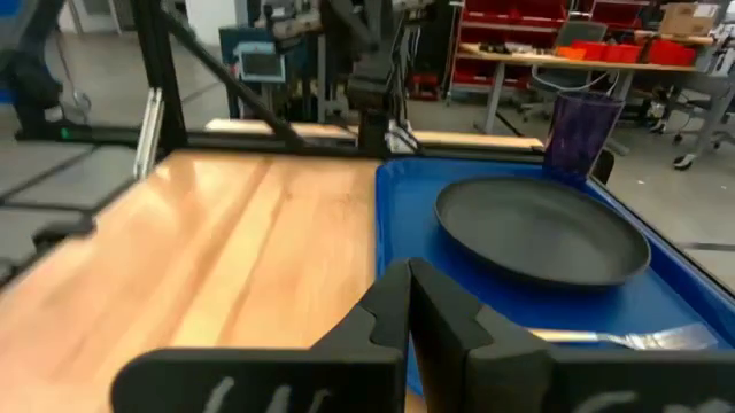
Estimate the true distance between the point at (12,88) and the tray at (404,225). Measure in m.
Looks like 0.662m.

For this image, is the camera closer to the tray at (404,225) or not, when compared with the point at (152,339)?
no

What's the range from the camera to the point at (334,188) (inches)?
Roughly 22.8in from the viewpoint.

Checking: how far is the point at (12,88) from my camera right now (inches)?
I'd say 23.3in.

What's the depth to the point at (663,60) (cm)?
That's 310.8cm.

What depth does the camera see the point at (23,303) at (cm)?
Maybe 34.3cm.

